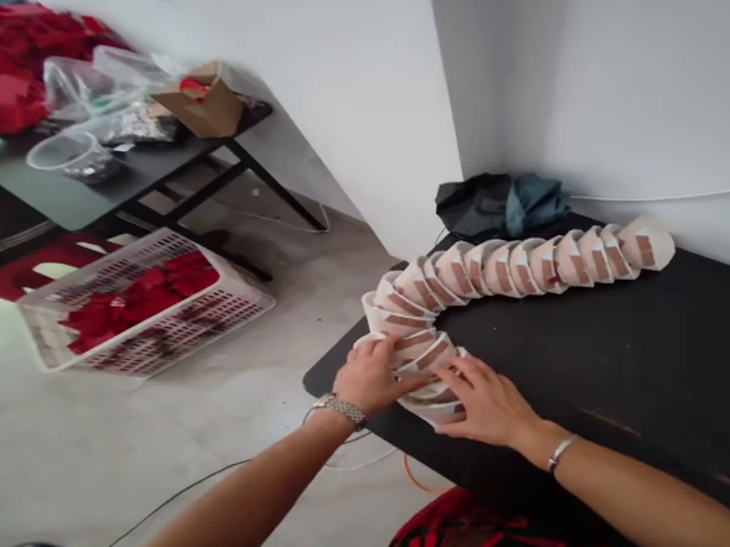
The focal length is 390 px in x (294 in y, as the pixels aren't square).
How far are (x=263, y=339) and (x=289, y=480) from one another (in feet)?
4.054

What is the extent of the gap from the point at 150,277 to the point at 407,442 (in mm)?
1511

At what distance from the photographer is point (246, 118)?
1084 millimetres

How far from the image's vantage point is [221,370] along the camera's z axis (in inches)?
61.56

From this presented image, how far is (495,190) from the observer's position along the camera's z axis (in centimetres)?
62.1

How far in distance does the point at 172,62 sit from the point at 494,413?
119.7 cm

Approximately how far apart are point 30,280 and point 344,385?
6.362 feet

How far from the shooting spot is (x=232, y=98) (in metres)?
1.059

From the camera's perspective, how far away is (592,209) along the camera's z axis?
605mm

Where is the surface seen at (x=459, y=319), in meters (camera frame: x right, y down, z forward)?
(0.158, 0.101, 0.627)

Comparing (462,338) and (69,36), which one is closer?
(462,338)

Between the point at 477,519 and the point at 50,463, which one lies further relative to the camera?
the point at 50,463

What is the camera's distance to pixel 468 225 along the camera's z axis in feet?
2.071

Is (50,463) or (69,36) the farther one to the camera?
(50,463)

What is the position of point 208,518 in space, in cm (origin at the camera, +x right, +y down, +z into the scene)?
(-11.4, 25.0, 32.8)

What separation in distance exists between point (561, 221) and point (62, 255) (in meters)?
1.853

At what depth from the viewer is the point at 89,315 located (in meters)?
1.685

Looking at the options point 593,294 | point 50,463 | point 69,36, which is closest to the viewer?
point 593,294

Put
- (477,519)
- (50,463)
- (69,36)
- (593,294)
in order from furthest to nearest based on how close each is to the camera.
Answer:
(50,463) > (69,36) > (593,294) > (477,519)

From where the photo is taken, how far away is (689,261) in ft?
1.849

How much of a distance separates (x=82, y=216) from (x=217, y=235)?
0.852 metres

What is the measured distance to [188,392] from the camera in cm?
158.0

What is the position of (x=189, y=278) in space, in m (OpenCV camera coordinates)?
(-0.603, 0.025, 1.614)
